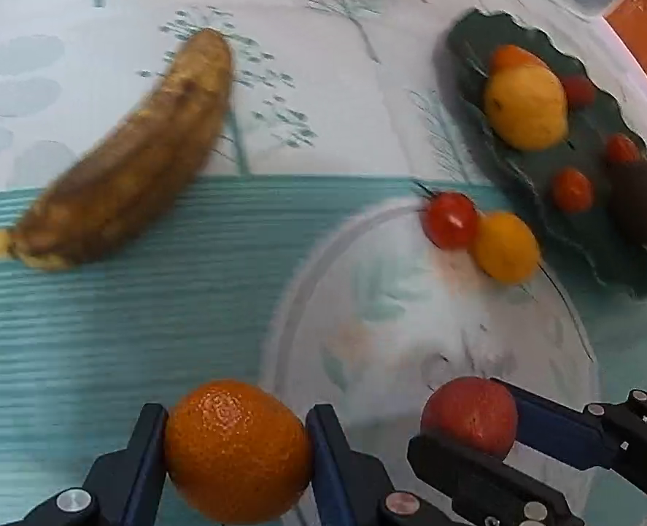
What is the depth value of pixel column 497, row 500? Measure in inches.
4.0 in
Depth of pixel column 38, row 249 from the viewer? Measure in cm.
13.1 cm
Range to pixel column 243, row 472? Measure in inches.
3.6 in
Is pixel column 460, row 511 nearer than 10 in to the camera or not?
yes
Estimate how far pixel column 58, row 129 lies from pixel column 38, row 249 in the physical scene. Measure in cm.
7.4 cm
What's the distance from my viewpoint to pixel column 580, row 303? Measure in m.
0.248 m
